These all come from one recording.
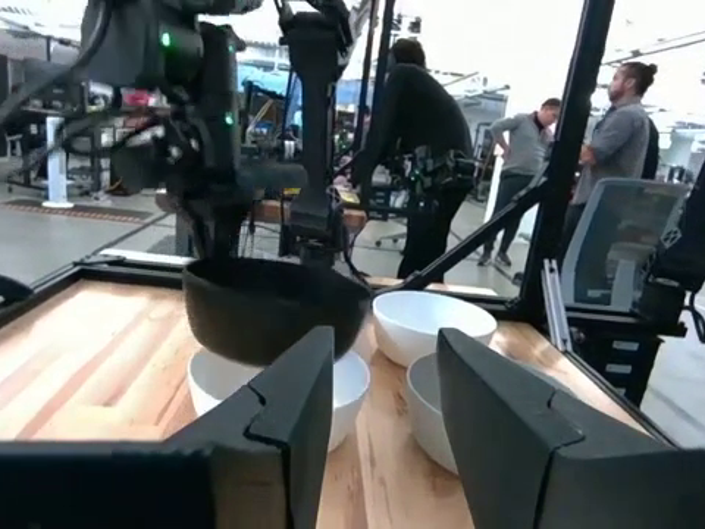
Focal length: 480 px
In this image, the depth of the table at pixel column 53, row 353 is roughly 508 millimeters.
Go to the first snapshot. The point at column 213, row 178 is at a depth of 379 millimeters.
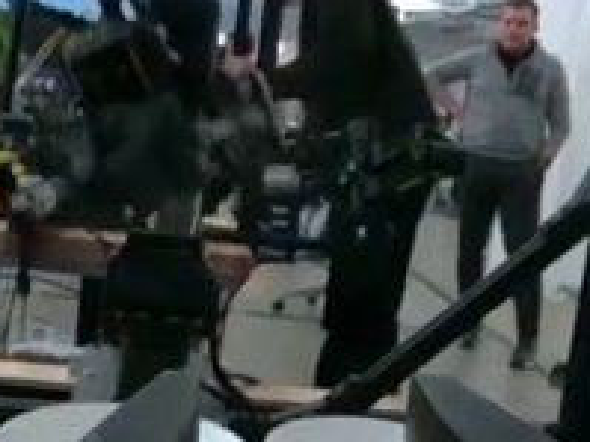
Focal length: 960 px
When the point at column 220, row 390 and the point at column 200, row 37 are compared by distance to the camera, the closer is the point at column 200, row 37.
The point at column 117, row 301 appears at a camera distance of 743 millimeters.
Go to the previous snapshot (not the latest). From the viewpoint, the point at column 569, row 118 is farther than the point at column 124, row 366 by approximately 222 millimeters.
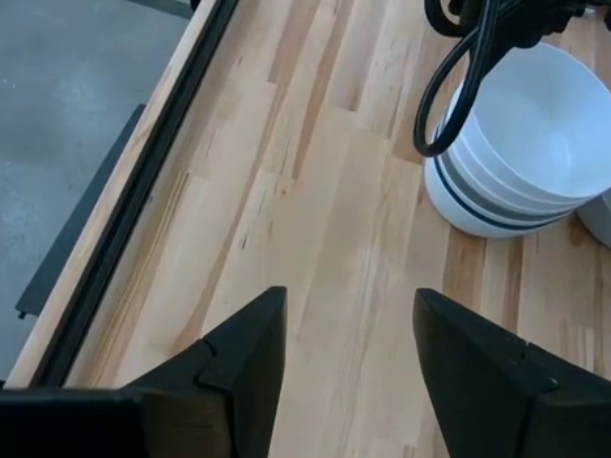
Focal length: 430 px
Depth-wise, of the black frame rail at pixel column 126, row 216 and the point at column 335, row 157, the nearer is the black frame rail at pixel column 126, row 216.
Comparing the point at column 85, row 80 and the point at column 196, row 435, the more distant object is the point at column 85, row 80.
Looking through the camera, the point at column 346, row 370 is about 404 millimeters away.
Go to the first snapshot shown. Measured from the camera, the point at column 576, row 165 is 742 millimeters away.
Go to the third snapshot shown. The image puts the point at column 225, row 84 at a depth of 505 millimeters.
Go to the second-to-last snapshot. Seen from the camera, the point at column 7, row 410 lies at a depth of 761 millimeters.
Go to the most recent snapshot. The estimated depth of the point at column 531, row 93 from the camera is 394 millimeters.
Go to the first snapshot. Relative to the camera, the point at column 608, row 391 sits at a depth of 588 millimeters.
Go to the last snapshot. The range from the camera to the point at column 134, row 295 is 407 millimeters.
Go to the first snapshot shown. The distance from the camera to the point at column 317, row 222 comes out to 716 millimeters.
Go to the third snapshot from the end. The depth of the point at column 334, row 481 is 374 millimeters.
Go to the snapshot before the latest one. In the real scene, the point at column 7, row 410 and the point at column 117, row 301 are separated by 132 millimeters, point to point.
